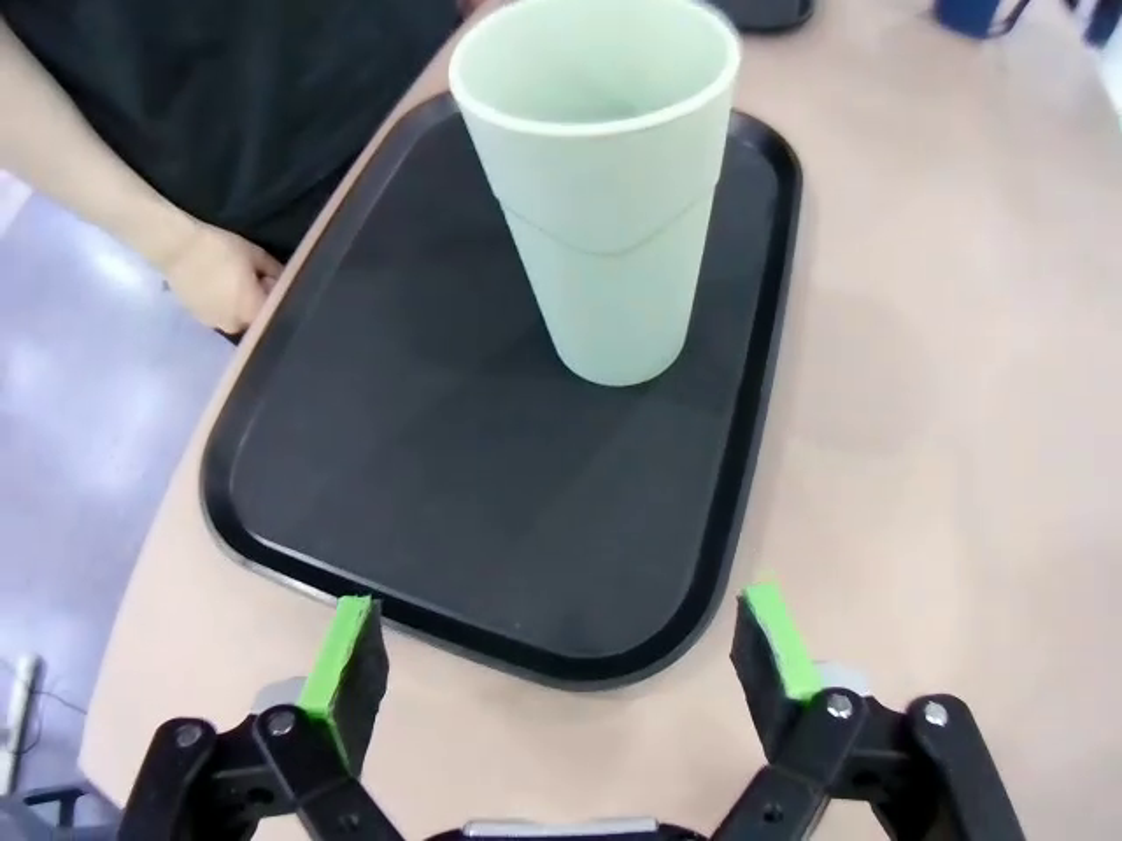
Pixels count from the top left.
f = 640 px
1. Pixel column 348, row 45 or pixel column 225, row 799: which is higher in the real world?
pixel column 225, row 799
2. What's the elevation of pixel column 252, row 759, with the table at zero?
174 mm
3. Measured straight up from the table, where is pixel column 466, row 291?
0 mm
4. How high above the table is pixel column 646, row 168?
145 mm
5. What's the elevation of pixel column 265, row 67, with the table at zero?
57 mm
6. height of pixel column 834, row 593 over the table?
0 mm
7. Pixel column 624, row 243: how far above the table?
112 mm
